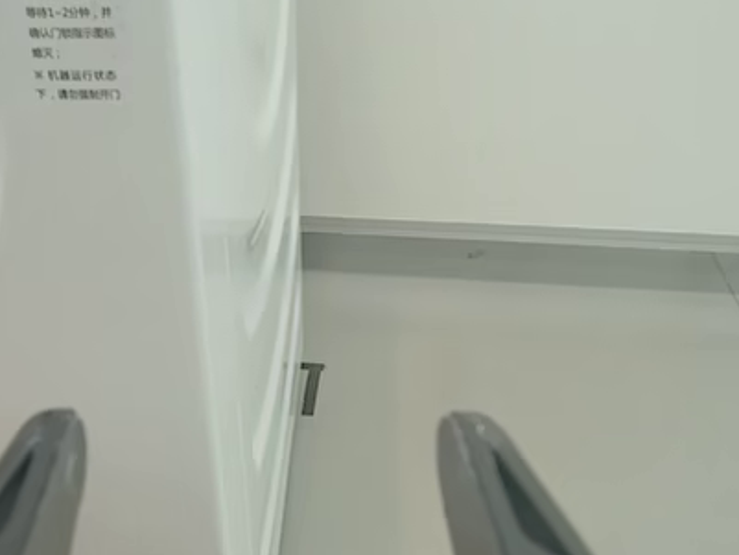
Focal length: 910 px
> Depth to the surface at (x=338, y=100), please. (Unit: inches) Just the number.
35.2
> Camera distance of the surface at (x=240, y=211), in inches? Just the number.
15.1
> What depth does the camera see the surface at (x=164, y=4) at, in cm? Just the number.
26.8
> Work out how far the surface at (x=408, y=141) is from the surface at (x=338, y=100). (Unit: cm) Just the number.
7.9
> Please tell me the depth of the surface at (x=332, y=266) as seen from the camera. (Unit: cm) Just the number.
101.7
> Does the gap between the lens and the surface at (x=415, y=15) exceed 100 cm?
No
